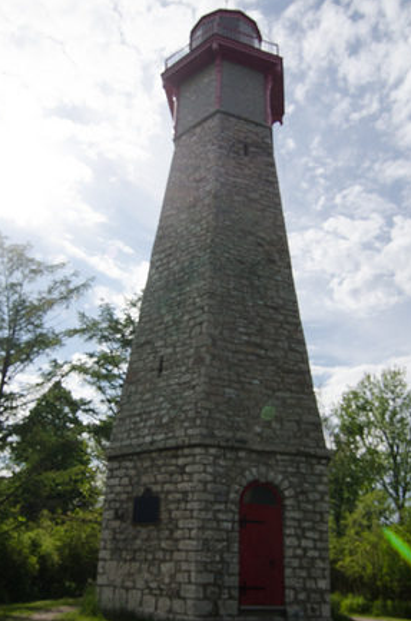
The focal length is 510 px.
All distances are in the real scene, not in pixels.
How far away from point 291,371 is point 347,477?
696 inches

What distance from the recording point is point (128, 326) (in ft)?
65.1

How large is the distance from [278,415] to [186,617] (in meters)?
4.35

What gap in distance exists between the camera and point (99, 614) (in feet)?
32.7

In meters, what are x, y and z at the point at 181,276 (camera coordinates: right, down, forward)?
(-0.61, -0.83, 12.85)

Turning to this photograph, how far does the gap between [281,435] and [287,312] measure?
3167 mm

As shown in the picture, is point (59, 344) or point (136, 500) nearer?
point (136, 500)

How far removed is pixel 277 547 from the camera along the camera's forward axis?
33.3 feet

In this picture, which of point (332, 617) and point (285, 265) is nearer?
point (332, 617)

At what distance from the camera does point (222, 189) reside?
44.5 ft

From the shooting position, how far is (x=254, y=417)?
10816 mm

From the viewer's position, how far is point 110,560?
10.7 m

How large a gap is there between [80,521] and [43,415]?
6060mm

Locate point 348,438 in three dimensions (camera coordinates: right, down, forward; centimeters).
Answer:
(805, 725, 2900)

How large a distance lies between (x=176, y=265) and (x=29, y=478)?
6.59 meters

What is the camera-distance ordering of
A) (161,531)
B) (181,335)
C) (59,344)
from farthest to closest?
(59,344) → (181,335) → (161,531)

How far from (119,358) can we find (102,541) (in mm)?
8813

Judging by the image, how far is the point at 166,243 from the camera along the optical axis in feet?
45.5

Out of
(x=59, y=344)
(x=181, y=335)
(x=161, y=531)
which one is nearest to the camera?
(x=161, y=531)

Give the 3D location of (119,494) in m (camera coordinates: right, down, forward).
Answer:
(-1.90, 4.08, 11.12)

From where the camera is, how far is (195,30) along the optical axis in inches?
741

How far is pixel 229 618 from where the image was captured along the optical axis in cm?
915
